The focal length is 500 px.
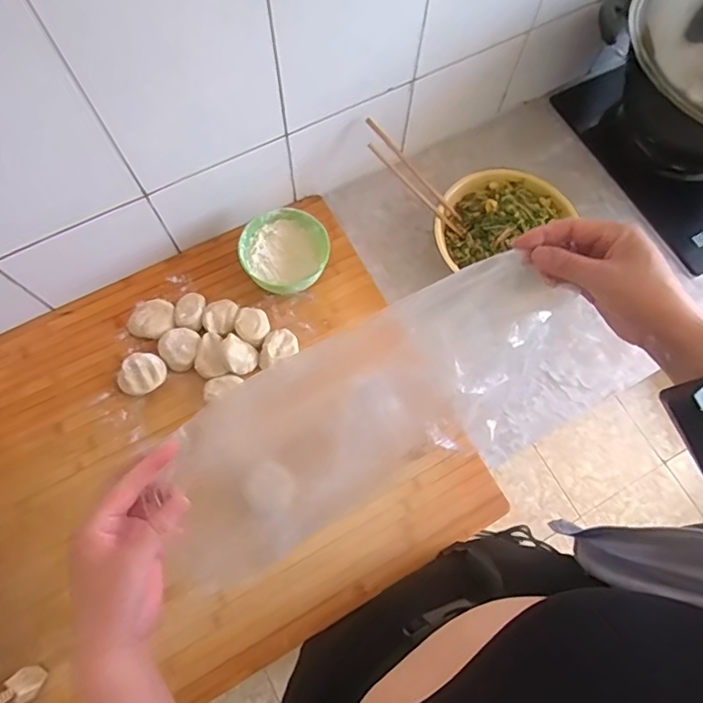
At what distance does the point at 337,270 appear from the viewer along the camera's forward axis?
0.780m

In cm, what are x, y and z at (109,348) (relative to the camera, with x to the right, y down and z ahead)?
(-34.9, -0.4, 72.8)

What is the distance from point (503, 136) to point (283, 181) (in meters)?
0.413

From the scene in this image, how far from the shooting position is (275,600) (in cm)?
63.7

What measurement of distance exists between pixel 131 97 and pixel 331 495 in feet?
1.788

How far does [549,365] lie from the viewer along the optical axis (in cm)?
76.3

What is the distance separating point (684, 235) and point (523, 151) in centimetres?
43.1

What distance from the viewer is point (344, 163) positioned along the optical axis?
770 mm

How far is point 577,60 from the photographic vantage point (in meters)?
0.902

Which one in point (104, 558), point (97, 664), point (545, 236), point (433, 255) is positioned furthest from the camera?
point (433, 255)

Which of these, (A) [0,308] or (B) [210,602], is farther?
(A) [0,308]

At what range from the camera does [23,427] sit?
2.247 feet

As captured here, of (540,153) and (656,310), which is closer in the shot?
(656,310)

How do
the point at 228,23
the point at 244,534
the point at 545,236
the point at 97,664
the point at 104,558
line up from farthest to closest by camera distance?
the point at 244,534
the point at 228,23
the point at 545,236
the point at 104,558
the point at 97,664

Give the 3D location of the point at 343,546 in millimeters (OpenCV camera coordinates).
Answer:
(-11, 253, 655)

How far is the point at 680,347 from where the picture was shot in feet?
1.179

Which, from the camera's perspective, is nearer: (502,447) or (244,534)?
(244,534)

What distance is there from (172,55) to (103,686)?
0.612 meters

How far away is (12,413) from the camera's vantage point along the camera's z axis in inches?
27.29

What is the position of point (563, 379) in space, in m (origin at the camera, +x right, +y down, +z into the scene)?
(0.318, 0.042, 0.756)

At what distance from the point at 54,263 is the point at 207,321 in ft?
0.743

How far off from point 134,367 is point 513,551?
0.527 metres

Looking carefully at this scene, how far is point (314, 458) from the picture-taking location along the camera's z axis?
0.670 meters
